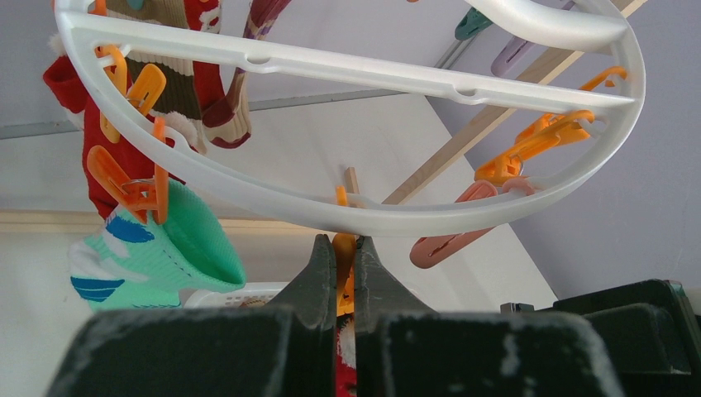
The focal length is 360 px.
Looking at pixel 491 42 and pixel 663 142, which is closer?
pixel 663 142

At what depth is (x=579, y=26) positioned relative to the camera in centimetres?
20.7

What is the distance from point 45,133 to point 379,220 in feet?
2.074

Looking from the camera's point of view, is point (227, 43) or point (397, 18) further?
point (397, 18)

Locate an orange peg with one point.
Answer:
(345, 274)

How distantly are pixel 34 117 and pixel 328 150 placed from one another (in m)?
0.483

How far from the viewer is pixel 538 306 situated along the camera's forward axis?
80.3cm

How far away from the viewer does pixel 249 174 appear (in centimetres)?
64.5

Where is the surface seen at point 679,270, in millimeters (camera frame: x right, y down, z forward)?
(641, 138, 691)

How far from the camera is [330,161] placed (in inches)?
29.20

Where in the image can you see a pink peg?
(450,243)

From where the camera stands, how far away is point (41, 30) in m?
0.431

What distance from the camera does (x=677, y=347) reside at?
4.65 inches

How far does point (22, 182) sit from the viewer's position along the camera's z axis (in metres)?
0.489

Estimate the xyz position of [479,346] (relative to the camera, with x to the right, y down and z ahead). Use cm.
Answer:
(1.2, 1.3, 3.2)

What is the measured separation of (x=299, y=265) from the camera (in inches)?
23.66

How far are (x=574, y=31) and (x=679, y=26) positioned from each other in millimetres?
612

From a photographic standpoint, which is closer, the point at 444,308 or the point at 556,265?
the point at 444,308

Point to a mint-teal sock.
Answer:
(165,249)

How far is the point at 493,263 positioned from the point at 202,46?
79.0 cm
